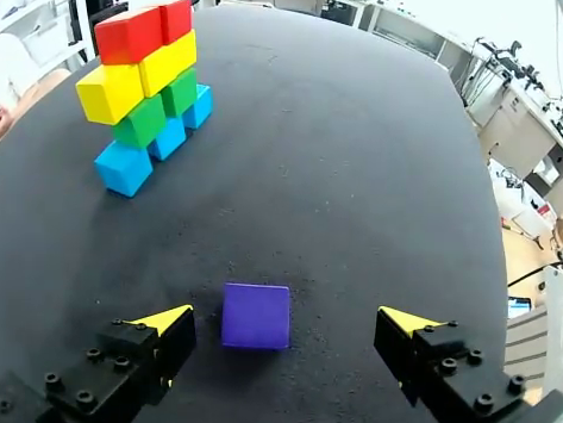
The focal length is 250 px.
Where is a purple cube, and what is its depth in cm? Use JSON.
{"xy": [255, 311], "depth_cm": 10.8}
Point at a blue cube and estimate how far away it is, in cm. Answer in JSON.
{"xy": [123, 166], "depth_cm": 14.1}
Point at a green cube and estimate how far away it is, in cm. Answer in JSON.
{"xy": [136, 130], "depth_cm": 13.4}
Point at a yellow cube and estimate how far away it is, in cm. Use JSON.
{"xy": [110, 91], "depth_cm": 9.9}
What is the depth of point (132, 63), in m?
0.104
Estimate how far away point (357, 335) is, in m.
0.136
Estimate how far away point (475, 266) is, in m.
0.174
